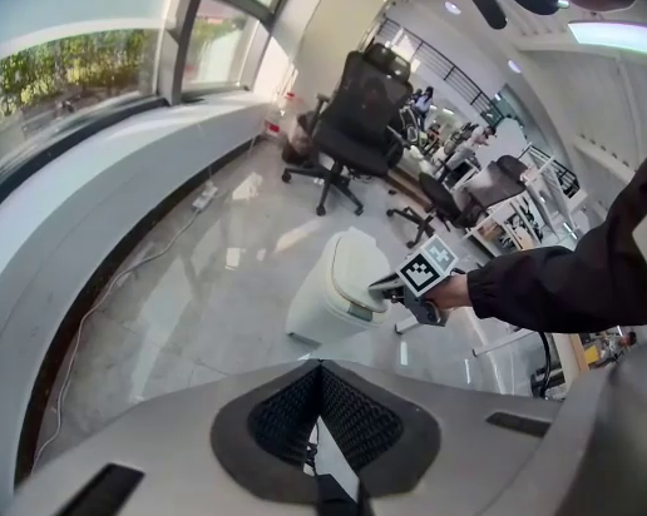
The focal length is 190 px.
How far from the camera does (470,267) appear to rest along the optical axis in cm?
213.3

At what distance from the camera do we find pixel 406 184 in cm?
232.7

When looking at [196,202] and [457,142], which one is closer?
[196,202]

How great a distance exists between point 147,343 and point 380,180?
8.222 ft

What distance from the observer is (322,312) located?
450 mm

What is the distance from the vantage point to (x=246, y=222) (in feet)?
3.028

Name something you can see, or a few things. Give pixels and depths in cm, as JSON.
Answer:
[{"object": "bin", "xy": [334, 294], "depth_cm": 43.0}]

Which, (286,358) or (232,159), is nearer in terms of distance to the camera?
(286,358)

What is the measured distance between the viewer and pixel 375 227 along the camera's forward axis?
58.08 inches

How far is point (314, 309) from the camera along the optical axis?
18.79 inches

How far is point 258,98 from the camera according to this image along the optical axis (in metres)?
1.178

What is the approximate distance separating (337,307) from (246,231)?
67.5 centimetres

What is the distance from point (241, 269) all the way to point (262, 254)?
13.2 centimetres

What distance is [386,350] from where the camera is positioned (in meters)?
0.860

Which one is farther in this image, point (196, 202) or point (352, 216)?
point (352, 216)

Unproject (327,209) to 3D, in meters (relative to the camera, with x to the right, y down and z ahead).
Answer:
(0.032, -0.341, 1.313)

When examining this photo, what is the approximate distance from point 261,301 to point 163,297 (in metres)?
0.376

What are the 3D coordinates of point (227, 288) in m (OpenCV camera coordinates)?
(-0.378, 0.119, 0.689)
